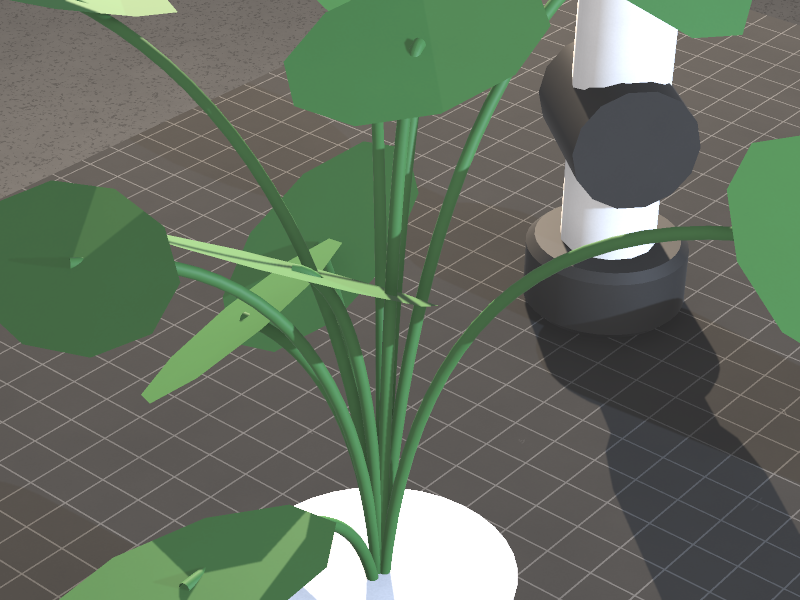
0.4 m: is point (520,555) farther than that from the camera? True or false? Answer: true
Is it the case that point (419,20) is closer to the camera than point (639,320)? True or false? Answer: true
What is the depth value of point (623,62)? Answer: 0.888 m
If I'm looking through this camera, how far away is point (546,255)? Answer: 0.944 m
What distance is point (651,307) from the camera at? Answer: 0.941 m
